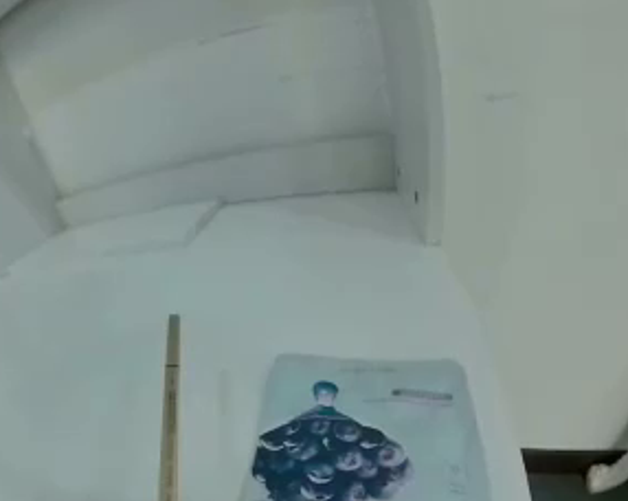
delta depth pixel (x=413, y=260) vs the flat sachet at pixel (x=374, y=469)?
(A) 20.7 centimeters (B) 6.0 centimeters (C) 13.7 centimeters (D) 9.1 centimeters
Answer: (A) 20.7 centimeters
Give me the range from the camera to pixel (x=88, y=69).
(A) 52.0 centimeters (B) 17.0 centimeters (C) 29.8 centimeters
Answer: (A) 52.0 centimeters
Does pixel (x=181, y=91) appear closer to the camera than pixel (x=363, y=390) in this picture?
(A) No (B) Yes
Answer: (A) No
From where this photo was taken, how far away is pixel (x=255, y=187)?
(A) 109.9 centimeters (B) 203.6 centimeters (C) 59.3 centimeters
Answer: (C) 59.3 centimeters
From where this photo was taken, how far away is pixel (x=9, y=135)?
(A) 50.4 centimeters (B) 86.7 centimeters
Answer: (A) 50.4 centimeters
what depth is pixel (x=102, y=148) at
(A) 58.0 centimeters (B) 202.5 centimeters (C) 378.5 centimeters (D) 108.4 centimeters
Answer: (A) 58.0 centimeters
